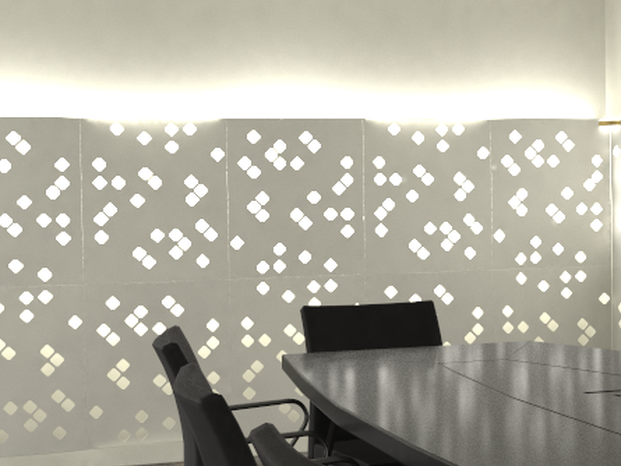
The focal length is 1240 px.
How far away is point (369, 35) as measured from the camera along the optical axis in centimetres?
536

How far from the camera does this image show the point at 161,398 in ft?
16.1

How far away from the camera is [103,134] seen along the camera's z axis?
4827 millimetres

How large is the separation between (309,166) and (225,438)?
131 inches

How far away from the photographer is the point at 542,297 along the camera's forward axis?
552 cm

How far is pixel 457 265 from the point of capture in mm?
5345

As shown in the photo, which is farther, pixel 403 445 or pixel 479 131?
pixel 479 131

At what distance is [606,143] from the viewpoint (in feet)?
18.4

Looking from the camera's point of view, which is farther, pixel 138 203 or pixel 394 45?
pixel 394 45

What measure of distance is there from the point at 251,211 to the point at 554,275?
1402 millimetres

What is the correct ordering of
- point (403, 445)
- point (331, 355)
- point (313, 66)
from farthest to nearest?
1. point (313, 66)
2. point (331, 355)
3. point (403, 445)

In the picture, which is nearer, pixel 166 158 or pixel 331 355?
pixel 331 355

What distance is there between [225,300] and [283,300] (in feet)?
0.85

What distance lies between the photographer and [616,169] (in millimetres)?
5591

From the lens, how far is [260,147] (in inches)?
198

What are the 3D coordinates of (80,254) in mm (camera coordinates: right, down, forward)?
(-900, 85, 4790)

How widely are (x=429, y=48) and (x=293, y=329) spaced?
4.49ft

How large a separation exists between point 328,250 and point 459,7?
1.26 metres

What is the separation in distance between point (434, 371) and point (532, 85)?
3.06 meters

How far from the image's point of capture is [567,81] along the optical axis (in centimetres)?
570

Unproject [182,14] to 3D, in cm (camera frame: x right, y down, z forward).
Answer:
(-53, -89, 507)

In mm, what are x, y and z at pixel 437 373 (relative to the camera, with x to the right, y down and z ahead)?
(285, 316, 2806)

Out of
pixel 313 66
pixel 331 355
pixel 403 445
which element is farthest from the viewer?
pixel 313 66
